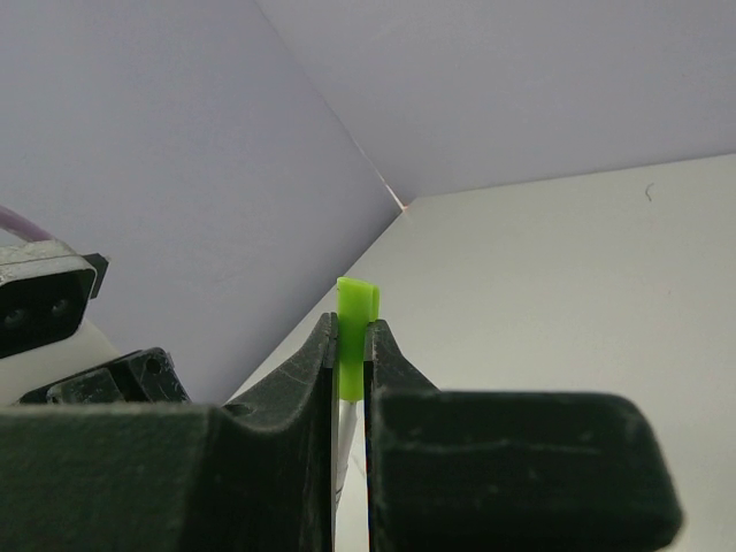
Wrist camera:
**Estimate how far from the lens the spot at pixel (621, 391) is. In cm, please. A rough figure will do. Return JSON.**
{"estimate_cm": 36}

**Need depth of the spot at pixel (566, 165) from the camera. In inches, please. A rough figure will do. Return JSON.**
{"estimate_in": 26}

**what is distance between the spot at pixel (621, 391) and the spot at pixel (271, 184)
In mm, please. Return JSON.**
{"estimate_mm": 657}

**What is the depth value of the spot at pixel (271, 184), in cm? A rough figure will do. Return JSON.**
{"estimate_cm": 82}

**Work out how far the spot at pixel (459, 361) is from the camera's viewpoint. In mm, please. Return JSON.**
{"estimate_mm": 495}

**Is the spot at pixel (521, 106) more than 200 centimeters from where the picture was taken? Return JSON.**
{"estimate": false}

